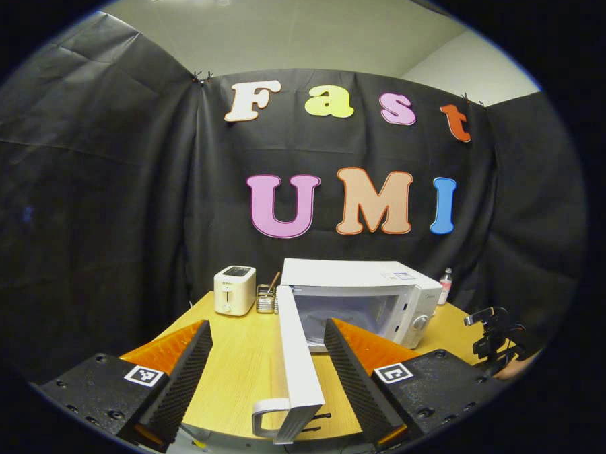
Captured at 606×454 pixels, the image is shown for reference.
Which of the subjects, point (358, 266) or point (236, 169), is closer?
point (358, 266)

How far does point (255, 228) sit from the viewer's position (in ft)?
2.911

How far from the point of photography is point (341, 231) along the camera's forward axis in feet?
2.841

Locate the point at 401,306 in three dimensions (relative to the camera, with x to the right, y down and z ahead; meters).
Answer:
(0.247, 0.213, 0.450)

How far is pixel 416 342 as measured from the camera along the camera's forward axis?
0.439 meters

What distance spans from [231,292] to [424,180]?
36.94 inches

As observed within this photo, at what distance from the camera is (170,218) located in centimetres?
75.7

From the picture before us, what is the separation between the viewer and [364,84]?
843 mm

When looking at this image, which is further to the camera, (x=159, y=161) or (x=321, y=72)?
(x=321, y=72)

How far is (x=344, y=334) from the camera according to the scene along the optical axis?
0.122 meters

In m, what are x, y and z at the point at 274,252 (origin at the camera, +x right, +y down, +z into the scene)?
(-0.119, 0.122, 0.889)

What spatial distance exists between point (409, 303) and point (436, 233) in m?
0.582

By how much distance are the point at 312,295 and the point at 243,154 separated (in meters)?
0.735

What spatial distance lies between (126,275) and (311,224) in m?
0.722

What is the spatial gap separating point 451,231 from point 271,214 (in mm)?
847

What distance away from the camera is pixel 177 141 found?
75.0 cm

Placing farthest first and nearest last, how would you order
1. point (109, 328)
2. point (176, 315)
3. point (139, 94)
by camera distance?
1. point (176, 315)
2. point (139, 94)
3. point (109, 328)

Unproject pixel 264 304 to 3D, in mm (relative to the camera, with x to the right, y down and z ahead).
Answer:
(-123, 303, 685)

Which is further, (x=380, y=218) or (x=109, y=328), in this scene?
(x=380, y=218)

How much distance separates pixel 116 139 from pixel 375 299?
0.965m

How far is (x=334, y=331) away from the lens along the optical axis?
0.423 ft

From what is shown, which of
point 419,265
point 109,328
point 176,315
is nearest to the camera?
point 109,328

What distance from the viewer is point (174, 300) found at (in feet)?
2.543
